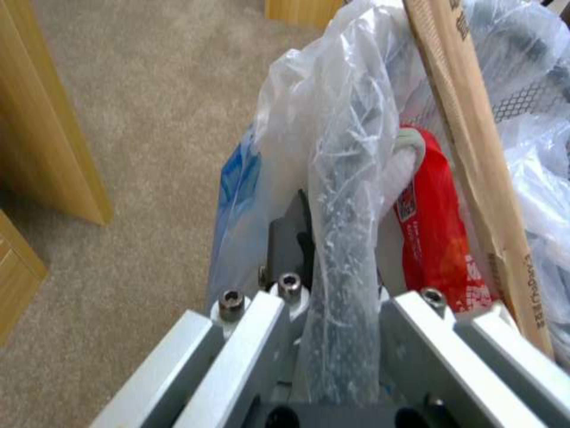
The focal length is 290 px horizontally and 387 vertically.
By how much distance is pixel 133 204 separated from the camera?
20.50 inches

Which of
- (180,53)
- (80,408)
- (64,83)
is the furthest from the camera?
(180,53)

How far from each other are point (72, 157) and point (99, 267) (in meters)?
0.136

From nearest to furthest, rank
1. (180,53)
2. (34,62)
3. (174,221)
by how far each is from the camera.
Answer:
(34,62) → (174,221) → (180,53)

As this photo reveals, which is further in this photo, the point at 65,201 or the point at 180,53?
the point at 180,53

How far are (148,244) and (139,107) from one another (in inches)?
10.73

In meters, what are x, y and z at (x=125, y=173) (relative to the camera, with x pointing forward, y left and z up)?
(0.549, 0.301, 0.058)

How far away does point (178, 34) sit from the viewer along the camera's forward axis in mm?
781

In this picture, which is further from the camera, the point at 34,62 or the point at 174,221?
the point at 174,221

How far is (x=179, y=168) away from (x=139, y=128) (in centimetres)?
12.2

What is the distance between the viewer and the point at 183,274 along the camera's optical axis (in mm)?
474

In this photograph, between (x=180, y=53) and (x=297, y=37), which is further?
(x=297, y=37)

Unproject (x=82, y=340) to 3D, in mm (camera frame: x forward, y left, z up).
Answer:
(405, 283, -133)

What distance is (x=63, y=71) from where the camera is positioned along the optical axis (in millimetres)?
652

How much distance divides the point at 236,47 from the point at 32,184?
0.529 m

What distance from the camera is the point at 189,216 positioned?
20.71 inches

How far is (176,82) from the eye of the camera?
2.262 ft

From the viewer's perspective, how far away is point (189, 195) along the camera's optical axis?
547mm

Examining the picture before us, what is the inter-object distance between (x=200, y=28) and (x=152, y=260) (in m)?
0.556

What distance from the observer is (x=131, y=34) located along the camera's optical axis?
0.753 metres

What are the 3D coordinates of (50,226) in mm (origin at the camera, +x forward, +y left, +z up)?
(477, 387, -15)

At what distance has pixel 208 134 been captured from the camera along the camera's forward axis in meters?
0.627

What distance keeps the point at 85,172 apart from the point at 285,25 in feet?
2.193
